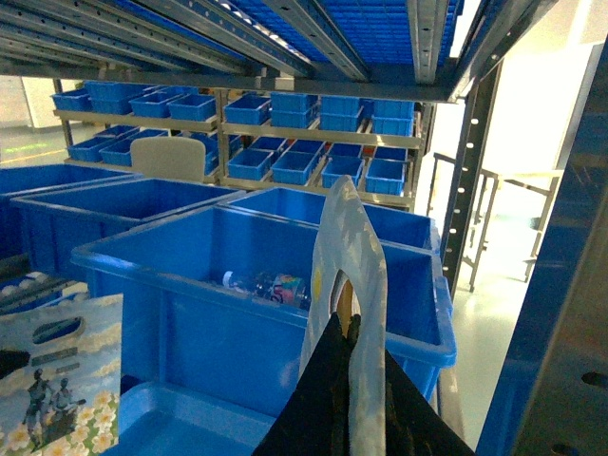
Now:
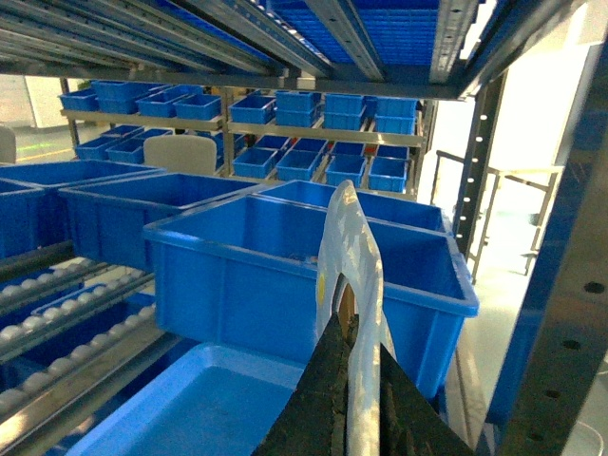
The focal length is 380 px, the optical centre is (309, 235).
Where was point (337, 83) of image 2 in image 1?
[319, 83]
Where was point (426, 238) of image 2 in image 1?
[408, 257]
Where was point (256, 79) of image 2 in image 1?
[232, 79]
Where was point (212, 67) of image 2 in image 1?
[185, 67]
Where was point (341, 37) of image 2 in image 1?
[307, 32]
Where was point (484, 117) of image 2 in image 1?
[475, 121]
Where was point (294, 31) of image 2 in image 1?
[262, 27]
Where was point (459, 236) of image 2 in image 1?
[448, 250]
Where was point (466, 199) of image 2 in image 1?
[456, 211]
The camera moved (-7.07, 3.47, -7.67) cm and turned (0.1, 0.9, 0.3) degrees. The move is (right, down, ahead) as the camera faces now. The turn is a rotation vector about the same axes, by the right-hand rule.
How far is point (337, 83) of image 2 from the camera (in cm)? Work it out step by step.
Match in image 1: (319, 83)
Lens distortion: small
Corrected for the turn = (319, 83) rotated by (-0.1, -0.9, -0.3) degrees = (312, 84)
Shift in x = 312 − 337 = -25 px
Pixels from centre = 312 − 309 = 3 px
Depth = (focal length × move right − pixels from centre × move ahead) / shift = (380 × (-7.07) − 3 × (-7.67)) / (-25) = (-2686.6 − (-23.01)) / (-25) = -2663.59 / (-25) = 106.5 cm
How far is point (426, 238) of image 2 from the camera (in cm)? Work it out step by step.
Match in image 1: (408, 257)
Lens distortion: small
Corrected for the turn = (408, 257) rotated by (-0.1, -0.9, -0.3) degrees = (402, 257)
Shift in x = 402 − 426 = -24 px
Pixels from centre = 402 − 309 = 93 px
Depth = (focal length × move right − pixels from centre × move ahead) / shift = (380 × (-7.07) − 93 × (-7.67)) / (-24) = (-2686.6 − (-713.31)) / (-24) = -1973.29 / (-24) = 82.2 cm
